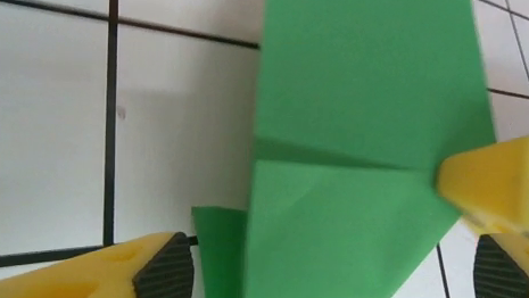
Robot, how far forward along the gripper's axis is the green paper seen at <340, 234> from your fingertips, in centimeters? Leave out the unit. 5.3
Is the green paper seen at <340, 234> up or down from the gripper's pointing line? down
